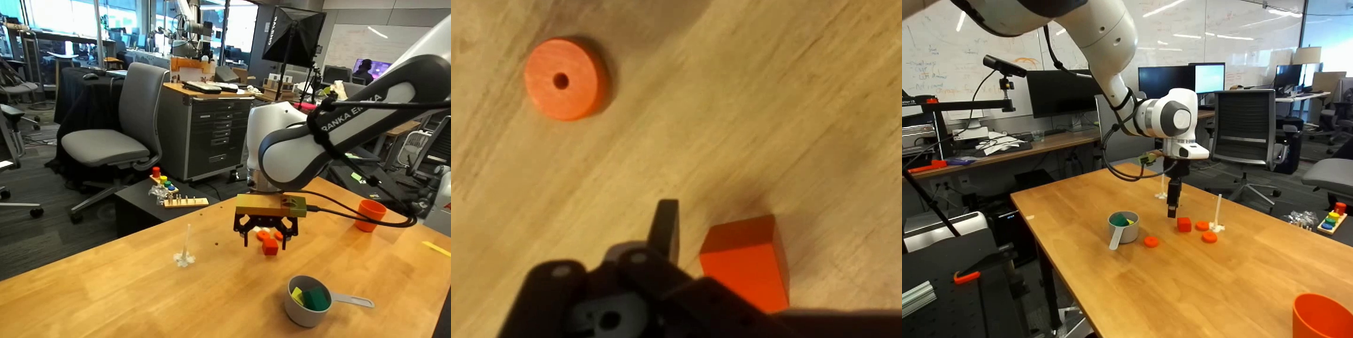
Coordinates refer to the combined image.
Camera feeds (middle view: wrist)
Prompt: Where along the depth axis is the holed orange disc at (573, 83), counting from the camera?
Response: Around 190 mm

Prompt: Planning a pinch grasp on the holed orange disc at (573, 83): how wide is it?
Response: Around 37 mm

